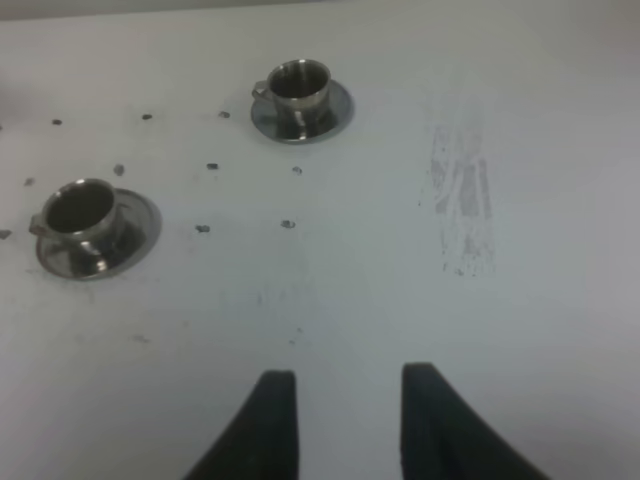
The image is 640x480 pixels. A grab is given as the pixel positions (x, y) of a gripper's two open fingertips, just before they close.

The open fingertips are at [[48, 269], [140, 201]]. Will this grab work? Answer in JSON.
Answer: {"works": true}

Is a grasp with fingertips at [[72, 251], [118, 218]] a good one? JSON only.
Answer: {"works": false, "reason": "too_narrow"}

